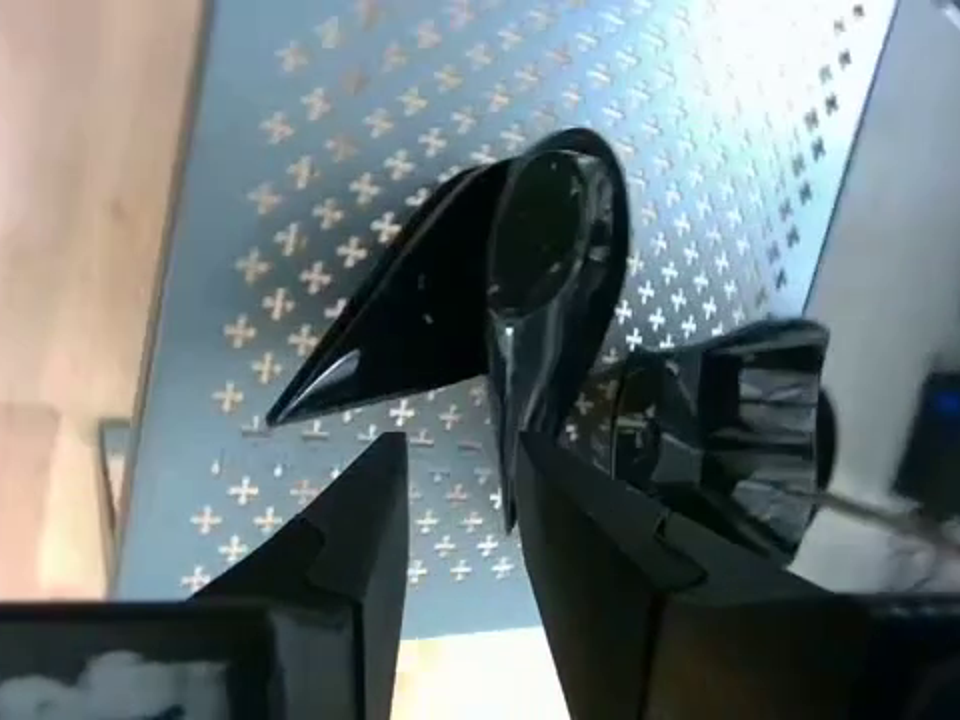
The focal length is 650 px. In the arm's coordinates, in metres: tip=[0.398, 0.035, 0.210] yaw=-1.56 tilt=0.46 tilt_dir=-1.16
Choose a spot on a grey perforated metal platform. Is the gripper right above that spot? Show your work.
Grey perforated metal platform: pixel (371, 93)
Spot straight below the gripper: (384, 408)
Error right in the picture ≈ 0.006 m
Error up in the picture ≈ 0.072 m
Picture right, in the arm's axes = (cos(yaw), sin(yaw)) = (cos(-1.56), sin(-1.56)) = (0.011, -1.000)
Picture up, in the arm's axes = (-sin(yaw), cos(yaw)) = (1.000, 0.011)
Move = error right × picture right + error up × picture up = 0.006 × (0.011, -1.000) + 0.072 × (1.000, 0.011) = (0.072, -0.005) m
Target = tip + move = (0.398, 0.035) + (0.072, -0.005) = (0.470, 0.030) m
Distance to move = √(0.072² + (-0.005)²) = 0.072 m
Lined up (within 0.02 m)? 0.072 ≥ 0.02, so no
